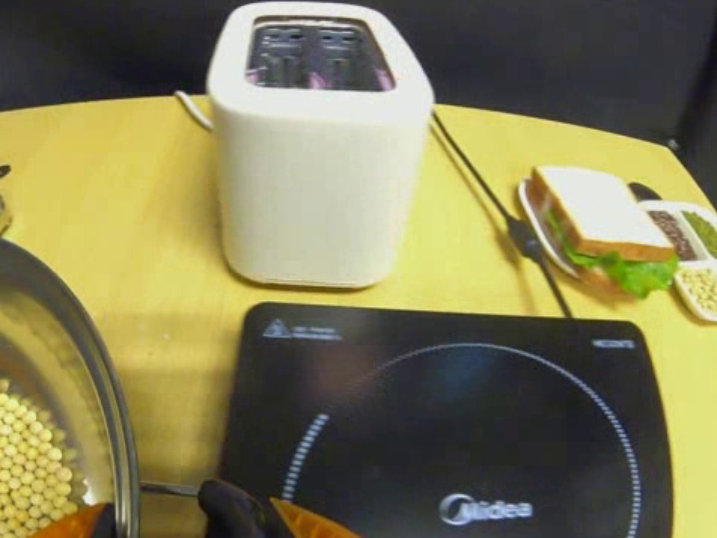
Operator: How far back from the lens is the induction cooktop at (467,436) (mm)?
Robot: Roughly 247 millimetres.
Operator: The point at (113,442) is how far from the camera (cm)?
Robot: Roughly 11.4 centimetres.
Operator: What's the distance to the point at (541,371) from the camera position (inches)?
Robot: Roughly 11.0 inches.
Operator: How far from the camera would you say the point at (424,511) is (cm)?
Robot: Roughly 21.6 centimetres.
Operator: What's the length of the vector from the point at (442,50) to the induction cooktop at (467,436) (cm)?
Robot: Roughly 60.7 centimetres.
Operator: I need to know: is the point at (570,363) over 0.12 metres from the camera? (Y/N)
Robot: Y.
